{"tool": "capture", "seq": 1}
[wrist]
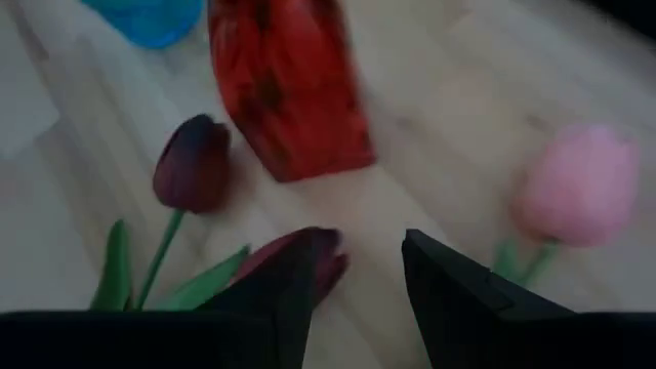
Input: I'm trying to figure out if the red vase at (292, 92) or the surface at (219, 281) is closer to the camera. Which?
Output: The red vase at (292, 92)
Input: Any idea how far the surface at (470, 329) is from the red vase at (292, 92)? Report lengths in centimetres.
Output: 8.6cm
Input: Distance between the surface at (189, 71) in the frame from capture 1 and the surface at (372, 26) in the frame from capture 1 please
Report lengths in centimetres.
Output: 11.1cm
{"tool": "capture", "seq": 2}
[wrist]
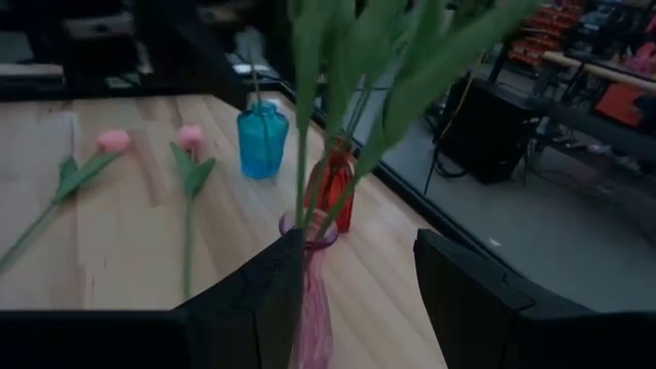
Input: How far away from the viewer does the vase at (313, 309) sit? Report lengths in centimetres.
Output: 29.8cm
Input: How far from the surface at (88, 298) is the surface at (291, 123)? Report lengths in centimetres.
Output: 42.5cm
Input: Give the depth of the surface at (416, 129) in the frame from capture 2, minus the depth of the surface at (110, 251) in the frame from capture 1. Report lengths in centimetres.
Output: 261.9cm
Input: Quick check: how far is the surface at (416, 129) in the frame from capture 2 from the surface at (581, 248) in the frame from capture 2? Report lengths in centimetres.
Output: 143.9cm
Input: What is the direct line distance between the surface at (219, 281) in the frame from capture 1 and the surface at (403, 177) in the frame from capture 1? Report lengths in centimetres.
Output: 9.9cm
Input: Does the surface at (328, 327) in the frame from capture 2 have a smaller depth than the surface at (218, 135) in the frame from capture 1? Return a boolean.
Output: False
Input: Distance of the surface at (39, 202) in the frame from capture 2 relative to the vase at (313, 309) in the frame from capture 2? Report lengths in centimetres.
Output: 32.1cm
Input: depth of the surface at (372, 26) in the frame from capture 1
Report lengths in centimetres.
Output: 18.3cm
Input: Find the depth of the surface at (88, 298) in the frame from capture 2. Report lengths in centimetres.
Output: 27.8cm
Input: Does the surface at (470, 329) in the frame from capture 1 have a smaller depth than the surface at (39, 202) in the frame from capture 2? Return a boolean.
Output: True
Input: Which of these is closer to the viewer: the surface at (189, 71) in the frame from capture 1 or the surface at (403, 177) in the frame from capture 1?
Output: The surface at (403, 177) in the frame from capture 1
